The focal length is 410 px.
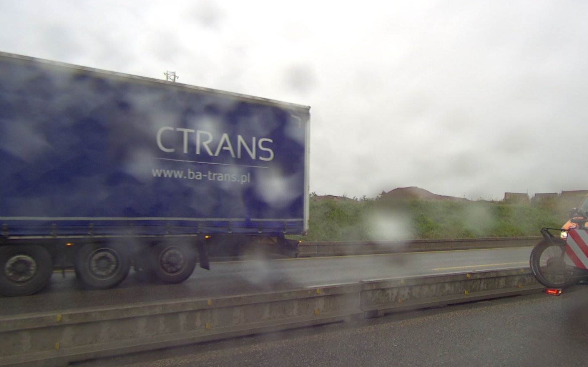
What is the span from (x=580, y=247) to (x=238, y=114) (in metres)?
6.69

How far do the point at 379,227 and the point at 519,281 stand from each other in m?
19.0

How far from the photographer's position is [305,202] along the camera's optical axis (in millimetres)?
9969

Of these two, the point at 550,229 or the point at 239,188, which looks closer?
the point at 550,229

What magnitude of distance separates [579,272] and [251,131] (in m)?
6.55

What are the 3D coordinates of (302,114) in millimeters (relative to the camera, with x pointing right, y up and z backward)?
(199, 1586, -9927)

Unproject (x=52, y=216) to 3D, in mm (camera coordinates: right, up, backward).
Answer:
(-4284, -570, -7267)

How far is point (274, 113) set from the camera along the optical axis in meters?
9.56

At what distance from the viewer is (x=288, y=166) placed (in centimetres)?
962

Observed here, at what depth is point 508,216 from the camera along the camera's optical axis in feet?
18.7

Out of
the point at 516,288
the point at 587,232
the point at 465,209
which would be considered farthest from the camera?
the point at 465,209

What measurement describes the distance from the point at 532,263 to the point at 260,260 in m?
5.43

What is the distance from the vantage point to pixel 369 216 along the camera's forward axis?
25.4 m

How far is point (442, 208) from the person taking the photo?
29.8 metres

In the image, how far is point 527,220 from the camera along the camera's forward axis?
567 cm

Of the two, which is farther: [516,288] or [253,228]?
[253,228]

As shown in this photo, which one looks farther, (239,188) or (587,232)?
(239,188)

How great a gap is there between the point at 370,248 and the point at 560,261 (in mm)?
10006

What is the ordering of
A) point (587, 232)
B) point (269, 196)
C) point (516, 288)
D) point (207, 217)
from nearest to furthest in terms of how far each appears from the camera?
point (587, 232) → point (516, 288) → point (207, 217) → point (269, 196)

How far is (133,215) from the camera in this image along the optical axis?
7937mm

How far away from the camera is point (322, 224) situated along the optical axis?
10093mm

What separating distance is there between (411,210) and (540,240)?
2300 cm

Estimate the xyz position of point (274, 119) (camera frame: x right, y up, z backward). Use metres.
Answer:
(-0.45, 1.42, -9.56)
